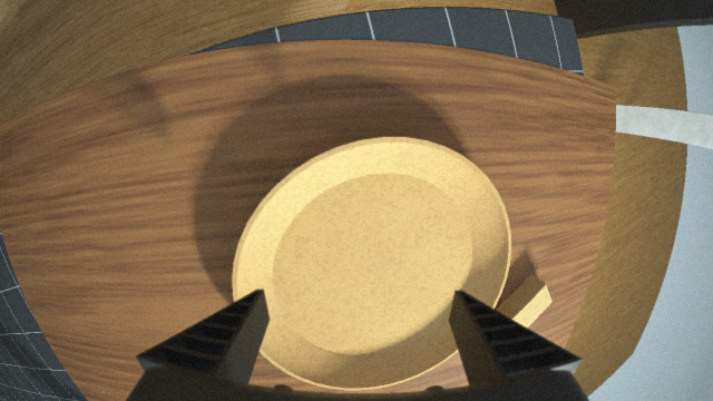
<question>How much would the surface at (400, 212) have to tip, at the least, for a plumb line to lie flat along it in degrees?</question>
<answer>~90 deg</answer>
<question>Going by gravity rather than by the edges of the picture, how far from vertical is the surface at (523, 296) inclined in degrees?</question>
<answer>~1 deg</answer>
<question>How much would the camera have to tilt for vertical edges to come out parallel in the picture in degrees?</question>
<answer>~71 deg</answer>
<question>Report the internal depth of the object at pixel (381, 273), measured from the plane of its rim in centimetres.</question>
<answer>~1.9 cm</answer>
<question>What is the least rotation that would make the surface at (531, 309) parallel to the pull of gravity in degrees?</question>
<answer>~89 deg</answer>
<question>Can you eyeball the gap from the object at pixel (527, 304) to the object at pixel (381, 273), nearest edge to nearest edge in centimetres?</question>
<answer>~3.1 cm</answer>
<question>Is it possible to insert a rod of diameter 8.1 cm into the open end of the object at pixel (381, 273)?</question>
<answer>Yes</answer>
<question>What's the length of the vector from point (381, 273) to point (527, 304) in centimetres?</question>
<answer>~13.7 cm</answer>
